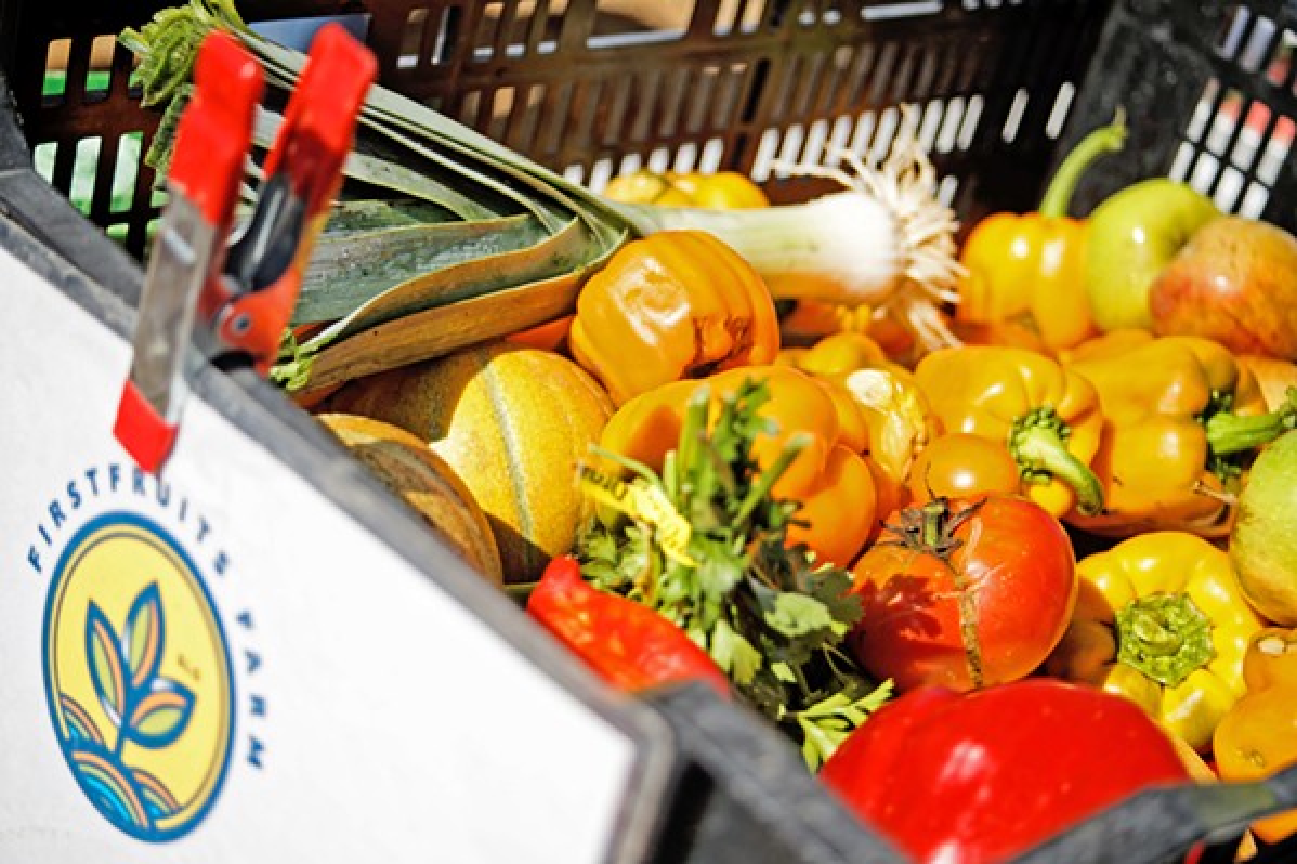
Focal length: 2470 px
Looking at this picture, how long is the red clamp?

roughly 13.6 cm

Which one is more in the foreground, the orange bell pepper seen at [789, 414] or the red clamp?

the red clamp

